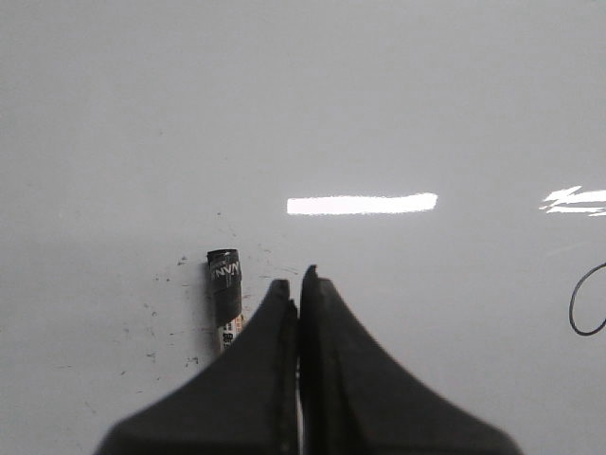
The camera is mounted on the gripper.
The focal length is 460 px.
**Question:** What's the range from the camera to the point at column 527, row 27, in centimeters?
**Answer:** About 35.8 centimetres.

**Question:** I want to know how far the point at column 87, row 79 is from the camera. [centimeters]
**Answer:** About 32.9 centimetres.

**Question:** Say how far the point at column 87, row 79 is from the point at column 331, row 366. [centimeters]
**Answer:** About 32.0 centimetres.

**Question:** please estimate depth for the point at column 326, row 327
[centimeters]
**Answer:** About 8.8 centimetres.

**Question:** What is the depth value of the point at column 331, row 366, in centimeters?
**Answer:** About 7.4 centimetres.

